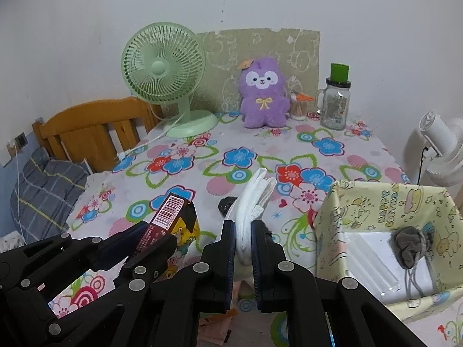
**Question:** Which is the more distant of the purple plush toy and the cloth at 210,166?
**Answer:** The purple plush toy is the more distant one.

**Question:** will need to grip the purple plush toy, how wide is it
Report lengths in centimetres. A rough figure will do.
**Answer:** It's about 12 centimeters across.

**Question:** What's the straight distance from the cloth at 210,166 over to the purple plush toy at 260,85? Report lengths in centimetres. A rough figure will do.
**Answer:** 27 centimeters

